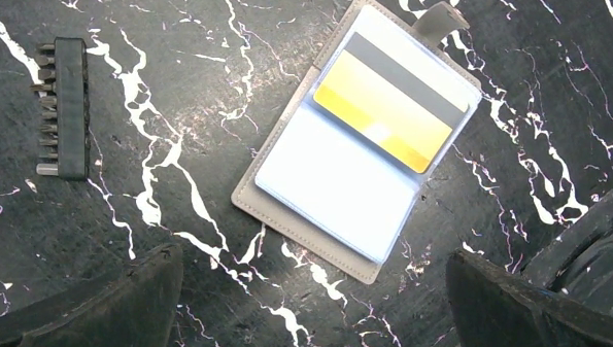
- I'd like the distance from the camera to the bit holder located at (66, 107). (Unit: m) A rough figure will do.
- The depth is 0.25 meters.
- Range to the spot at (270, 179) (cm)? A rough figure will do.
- The spot at (270, 179) sits about 26 centimeters away.
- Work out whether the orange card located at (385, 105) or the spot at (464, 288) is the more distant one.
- Probably the orange card located at (385, 105).
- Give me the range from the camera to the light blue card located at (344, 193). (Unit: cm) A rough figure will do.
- Somewhere near 27 centimeters.
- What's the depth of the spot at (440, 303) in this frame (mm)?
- The camera is 300 millimeters from the spot at (440, 303).
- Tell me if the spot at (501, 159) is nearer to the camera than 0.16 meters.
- No.
